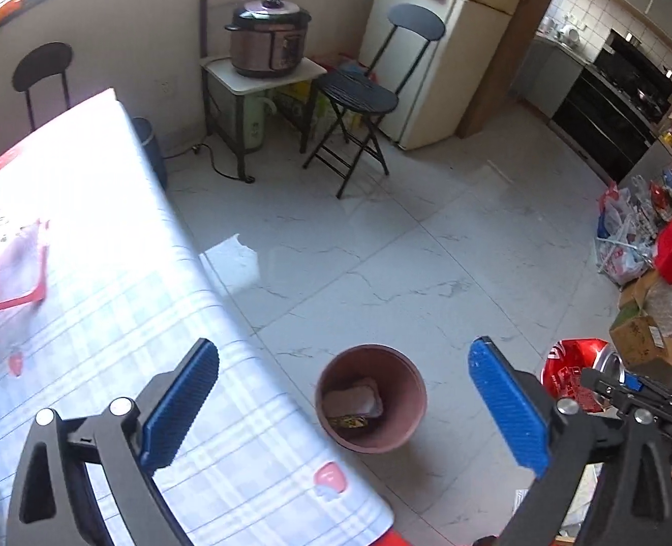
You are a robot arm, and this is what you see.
> the depth at the bin at pixel (371, 396)?
0.820 meters.
> What's the z-distance of the table at pixel (152, 335) from the camera?
0.205 meters.
> Estimate the distance from the camera to the spot at (441, 238).
1.271 meters.
> In this picture, how far from the camera is the spot at (335, 44)?
1.330 meters.
